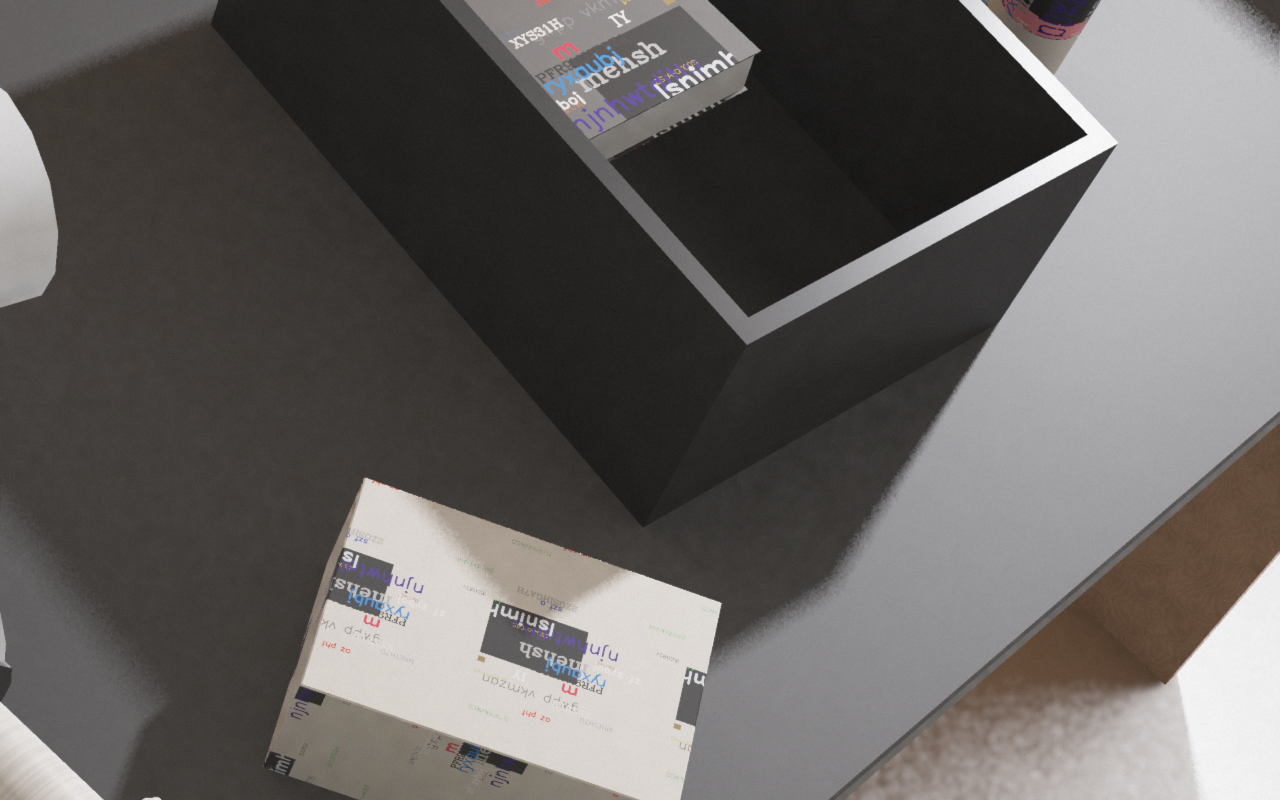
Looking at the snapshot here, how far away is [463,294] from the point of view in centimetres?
177.6

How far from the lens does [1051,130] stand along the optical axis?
1.801m

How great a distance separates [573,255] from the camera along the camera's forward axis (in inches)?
66.41

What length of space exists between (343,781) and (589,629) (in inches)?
5.62

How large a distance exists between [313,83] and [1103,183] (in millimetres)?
525

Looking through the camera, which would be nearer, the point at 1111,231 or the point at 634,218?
the point at 634,218

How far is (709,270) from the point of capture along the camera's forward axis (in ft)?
6.106

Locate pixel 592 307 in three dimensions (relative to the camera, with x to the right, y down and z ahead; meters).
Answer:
(-0.025, -0.049, 1.693)

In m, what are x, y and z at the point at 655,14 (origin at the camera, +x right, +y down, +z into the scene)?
(0.009, -0.215, 1.777)

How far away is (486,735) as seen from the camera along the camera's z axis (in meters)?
1.531

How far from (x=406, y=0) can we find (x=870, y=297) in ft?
0.967

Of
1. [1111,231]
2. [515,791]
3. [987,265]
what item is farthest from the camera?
[1111,231]

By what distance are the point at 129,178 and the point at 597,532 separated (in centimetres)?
32.8

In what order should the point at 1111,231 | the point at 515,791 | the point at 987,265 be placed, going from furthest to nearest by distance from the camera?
1. the point at 1111,231
2. the point at 987,265
3. the point at 515,791

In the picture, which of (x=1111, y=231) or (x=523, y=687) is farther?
(x=1111, y=231)

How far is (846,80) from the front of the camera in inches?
75.13

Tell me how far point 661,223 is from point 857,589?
25.4cm

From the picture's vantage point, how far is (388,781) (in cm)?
156.5

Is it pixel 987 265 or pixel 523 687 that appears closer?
pixel 523 687

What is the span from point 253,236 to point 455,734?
374mm

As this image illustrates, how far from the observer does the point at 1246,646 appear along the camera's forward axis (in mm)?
2912

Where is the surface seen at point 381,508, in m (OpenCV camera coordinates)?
(-0.129, 0.054, 1.590)

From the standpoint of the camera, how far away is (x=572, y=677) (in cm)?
156.7
